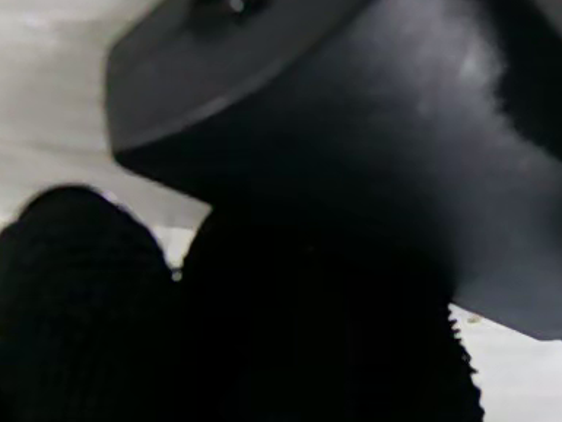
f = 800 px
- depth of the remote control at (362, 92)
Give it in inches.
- About 2.8 inches.
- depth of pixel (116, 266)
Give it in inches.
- About 3.3 inches.
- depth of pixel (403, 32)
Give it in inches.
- About 2.5 inches.
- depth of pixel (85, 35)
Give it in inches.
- About 3.0 inches.
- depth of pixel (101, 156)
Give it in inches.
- About 3.8 inches.
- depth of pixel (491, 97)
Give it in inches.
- About 2.9 inches.
